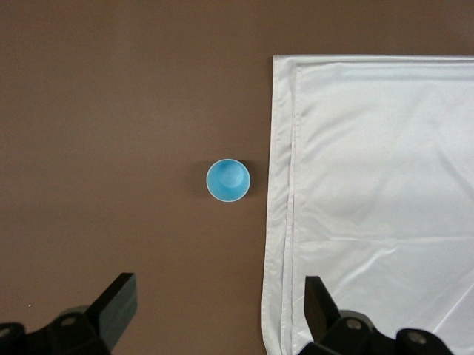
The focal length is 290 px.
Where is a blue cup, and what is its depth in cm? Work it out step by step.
Pixel: (227, 179)
Endpoints: (206, 180), (249, 180)
Size in the image = 249 - 206 = 43 px
Real size ≈ 8.4 cm
Distance from the camera = focal length * real size / size in the image = 290 * 8.4 / 43 = 56.7 cm
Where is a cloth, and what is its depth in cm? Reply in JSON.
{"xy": [371, 207], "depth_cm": 58.2}
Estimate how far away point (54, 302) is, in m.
0.636
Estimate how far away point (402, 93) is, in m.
0.552
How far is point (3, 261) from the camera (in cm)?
62.6
